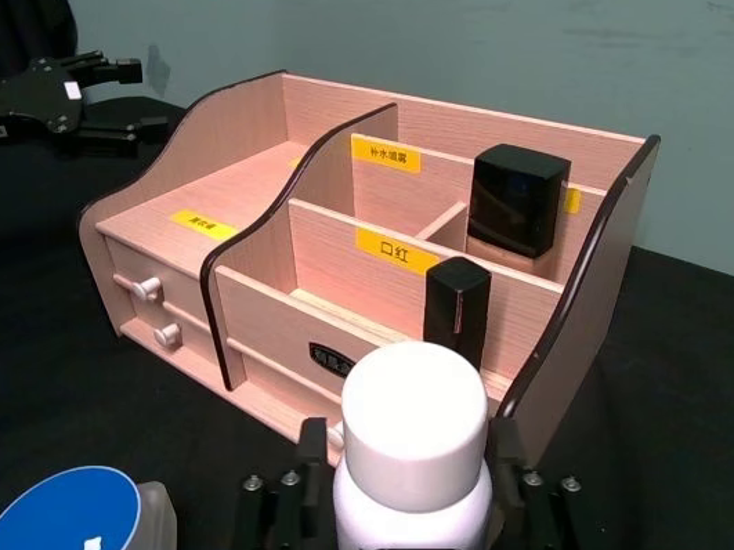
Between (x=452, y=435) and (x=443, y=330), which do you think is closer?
(x=452, y=435)

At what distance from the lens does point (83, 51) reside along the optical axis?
3.111ft

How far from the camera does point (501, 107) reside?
48.5 centimetres

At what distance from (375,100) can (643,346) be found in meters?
0.24

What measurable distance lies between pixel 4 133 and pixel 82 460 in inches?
8.99

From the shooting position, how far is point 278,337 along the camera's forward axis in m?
0.27

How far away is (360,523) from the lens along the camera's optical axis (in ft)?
0.42

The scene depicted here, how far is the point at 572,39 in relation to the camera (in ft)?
1.37

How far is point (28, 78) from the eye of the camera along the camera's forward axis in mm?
388

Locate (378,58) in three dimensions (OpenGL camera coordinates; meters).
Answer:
(0.011, 0.221, -0.550)

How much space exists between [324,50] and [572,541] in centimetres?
57.0

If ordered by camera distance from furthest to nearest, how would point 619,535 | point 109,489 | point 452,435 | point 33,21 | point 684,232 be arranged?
1. point 33,21
2. point 684,232
3. point 619,535
4. point 109,489
5. point 452,435

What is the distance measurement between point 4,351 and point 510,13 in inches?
17.89

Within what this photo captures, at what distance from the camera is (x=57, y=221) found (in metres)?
0.52

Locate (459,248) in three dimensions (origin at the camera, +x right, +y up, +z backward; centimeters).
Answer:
(5.3, 1.5, -30.8)

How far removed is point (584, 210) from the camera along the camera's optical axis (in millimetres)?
262

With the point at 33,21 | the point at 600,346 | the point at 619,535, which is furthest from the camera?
the point at 33,21

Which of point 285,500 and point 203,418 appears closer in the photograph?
point 285,500

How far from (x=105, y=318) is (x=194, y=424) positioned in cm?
13.2

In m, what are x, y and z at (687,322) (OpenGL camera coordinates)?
(0.218, -0.032, -0.362)

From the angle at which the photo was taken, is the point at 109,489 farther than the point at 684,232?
No

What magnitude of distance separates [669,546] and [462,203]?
0.631 ft

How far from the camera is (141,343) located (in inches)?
14.35
